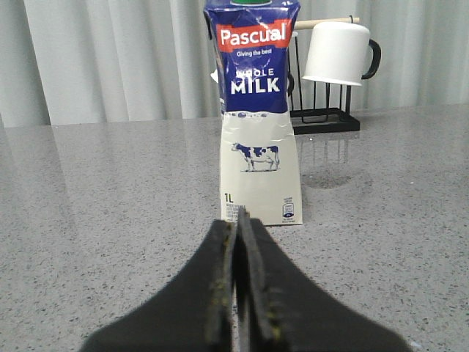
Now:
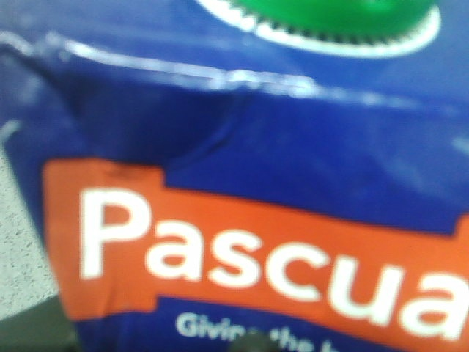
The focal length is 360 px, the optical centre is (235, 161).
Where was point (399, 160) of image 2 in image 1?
[256, 17]
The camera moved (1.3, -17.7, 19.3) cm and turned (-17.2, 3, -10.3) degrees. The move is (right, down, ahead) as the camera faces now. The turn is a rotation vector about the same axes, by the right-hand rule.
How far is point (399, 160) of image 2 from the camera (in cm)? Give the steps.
Same point in image 1: (256, 17)
Lens distortion: small
Without the rotation = (256, 17) rotated by (17.2, -3, 10.3) degrees = (280, -123)
Parallax in y = -123 - 160 = -283 px
Pixels from centre = -123 - 161 = -284 px
Depth = (focal length · move down - pixels from centre · move ahead) / parallax = (360 · (-17.7) - (-284) · 19.3) / (-283) = (-6372 - (-5481.2)) / (-283) = -890.8 / (-283) = 3.1 cm
